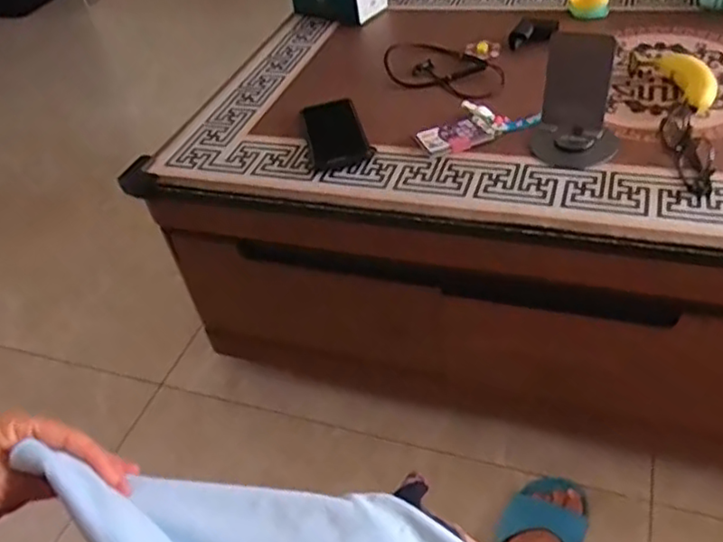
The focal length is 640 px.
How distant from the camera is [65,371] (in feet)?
3.943

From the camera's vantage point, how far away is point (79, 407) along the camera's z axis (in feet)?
3.691

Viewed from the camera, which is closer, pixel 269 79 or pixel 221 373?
pixel 269 79

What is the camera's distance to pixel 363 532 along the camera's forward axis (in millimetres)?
420

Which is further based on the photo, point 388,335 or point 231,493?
point 388,335

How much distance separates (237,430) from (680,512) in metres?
0.656

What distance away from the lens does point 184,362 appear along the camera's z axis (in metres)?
1.146

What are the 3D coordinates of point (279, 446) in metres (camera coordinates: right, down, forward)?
(-0.129, 0.277, 1.007)

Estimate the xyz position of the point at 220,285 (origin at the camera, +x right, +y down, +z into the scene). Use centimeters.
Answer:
(-21.7, 2.1, 97.8)

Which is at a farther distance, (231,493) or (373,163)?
(373,163)

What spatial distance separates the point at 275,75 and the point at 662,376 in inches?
28.07

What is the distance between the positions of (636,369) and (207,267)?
61.1 cm

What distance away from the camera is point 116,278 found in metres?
1.337

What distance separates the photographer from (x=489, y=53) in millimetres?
951

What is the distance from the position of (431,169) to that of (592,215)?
0.198 metres

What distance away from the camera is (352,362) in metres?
1.037

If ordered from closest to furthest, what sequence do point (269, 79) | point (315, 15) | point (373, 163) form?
point (373, 163)
point (269, 79)
point (315, 15)

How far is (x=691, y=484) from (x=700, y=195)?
0.420 m

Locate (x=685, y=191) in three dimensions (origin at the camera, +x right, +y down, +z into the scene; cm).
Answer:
(34.7, -8.5, 68.4)

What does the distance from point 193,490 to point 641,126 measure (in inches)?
25.84

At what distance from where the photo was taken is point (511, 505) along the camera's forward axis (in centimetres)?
86.6

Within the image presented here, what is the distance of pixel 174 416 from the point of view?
1.074 metres

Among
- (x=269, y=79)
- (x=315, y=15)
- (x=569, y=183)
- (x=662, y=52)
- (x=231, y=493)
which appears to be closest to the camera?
(x=231, y=493)
